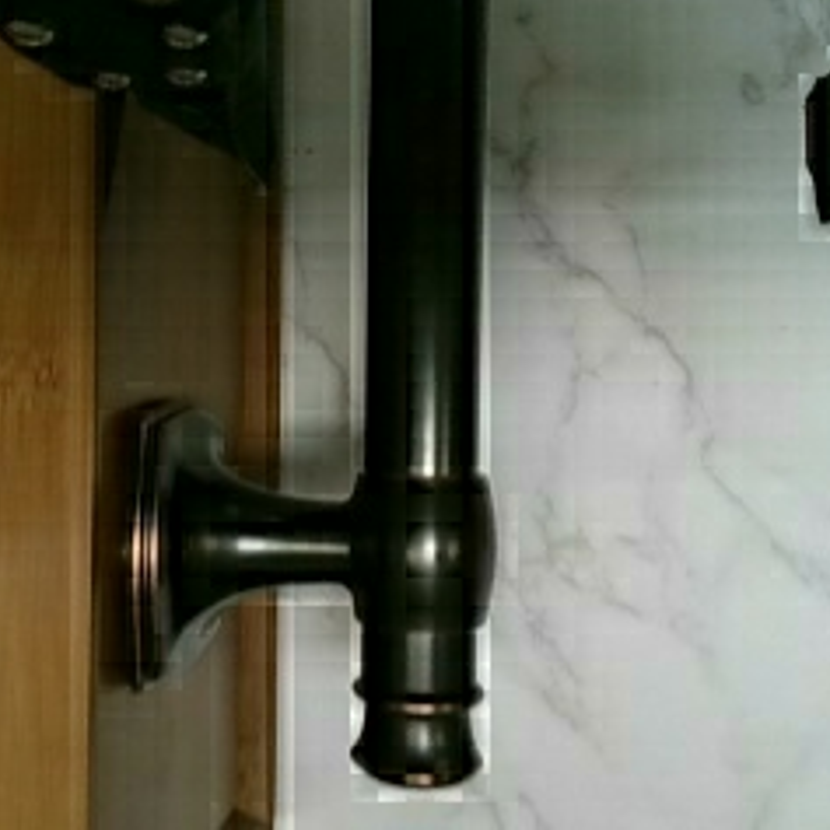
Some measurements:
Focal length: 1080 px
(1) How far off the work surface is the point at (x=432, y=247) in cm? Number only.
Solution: 8.3
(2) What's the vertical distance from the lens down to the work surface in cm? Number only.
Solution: 27.8
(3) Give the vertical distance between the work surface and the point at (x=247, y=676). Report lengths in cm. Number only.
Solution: 1.9
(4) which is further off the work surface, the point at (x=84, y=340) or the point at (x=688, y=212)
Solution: point at (x=84, y=340)
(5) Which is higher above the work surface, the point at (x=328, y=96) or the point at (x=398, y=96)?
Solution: point at (x=398, y=96)
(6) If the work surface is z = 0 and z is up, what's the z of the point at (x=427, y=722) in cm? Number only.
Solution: 8.5
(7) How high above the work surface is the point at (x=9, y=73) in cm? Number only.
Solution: 13.0
